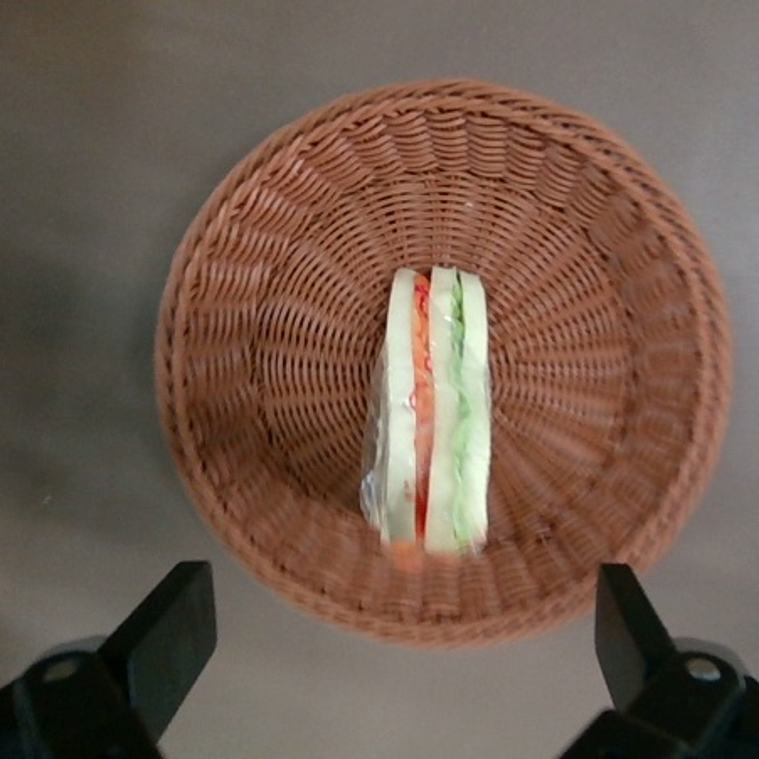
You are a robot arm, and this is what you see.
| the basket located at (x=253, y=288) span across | 29.4 centimeters. |
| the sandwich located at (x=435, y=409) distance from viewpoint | 30.2 centimeters. |
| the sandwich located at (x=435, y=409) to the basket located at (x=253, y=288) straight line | 13.8 centimeters. |
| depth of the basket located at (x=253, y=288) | 36.7 centimeters. |
